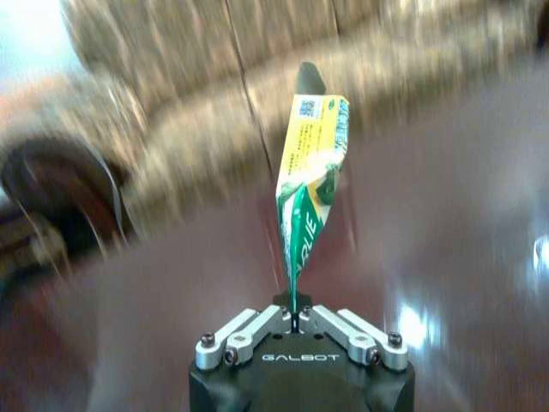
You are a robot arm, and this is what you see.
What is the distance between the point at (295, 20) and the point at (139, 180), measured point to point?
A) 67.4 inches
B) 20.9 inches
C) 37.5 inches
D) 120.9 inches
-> C
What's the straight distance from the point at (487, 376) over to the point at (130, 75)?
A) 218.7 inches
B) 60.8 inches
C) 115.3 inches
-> B
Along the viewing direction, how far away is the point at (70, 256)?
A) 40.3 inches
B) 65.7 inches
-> A
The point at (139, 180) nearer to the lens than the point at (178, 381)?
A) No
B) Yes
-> A
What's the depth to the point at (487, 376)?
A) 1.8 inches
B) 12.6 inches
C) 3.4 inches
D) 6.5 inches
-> B
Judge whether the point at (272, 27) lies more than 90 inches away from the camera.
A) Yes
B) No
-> B
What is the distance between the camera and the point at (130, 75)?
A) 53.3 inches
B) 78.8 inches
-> A
